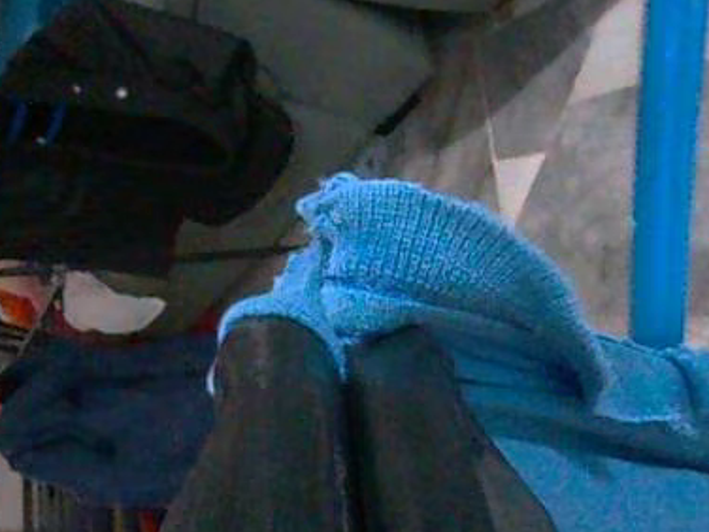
Q: How far is pixel (x=346, y=219) from where the picture was taken, in inches?
A: 3.6in
Q: How far is pixel (x=134, y=27) from where the picture was taken, in inches?
A: 36.0in
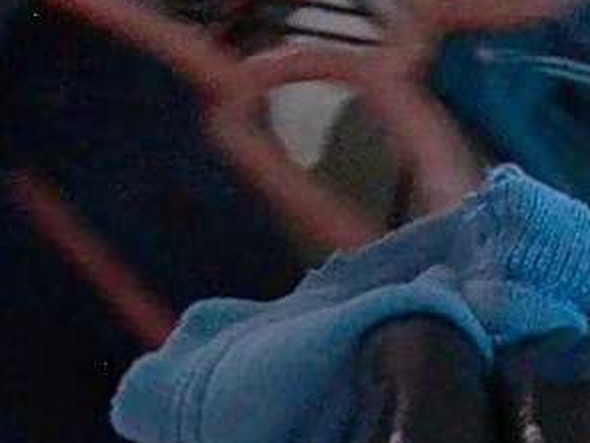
Q: How far is pixel (x=173, y=403) from where the picture was taken, in inches?
A: 4.9in
Q: How far is pixel (x=300, y=385) from where the picture was taken, in inches?
A: 4.0in
